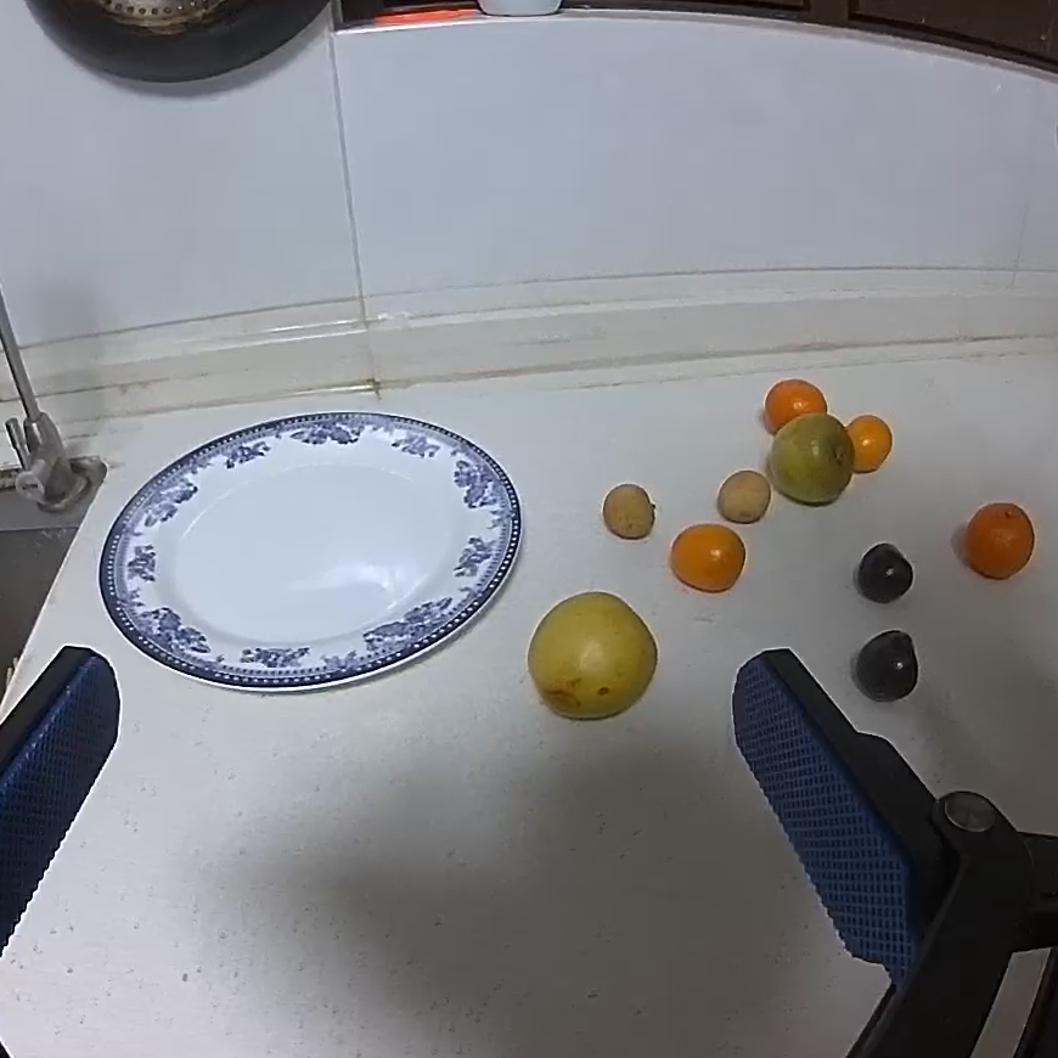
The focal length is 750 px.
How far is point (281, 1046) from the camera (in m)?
0.172
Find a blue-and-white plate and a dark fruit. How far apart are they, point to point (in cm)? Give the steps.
Blue-and-white plate: at (322, 546), depth: about 37.9 cm
Dark fruit: at (883, 667), depth: about 25.3 cm
Offset in the image plane: about 24.2 cm
Depth offset = 37.9 - 25.3 = 12.6 cm
Straight-line distance = sqrt(offset in the image plane^2 + depth offset^2) = sqrt(24.2^2 + 12.6^2) = 27.3 cm
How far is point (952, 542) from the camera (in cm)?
33.3
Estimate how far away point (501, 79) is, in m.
0.436
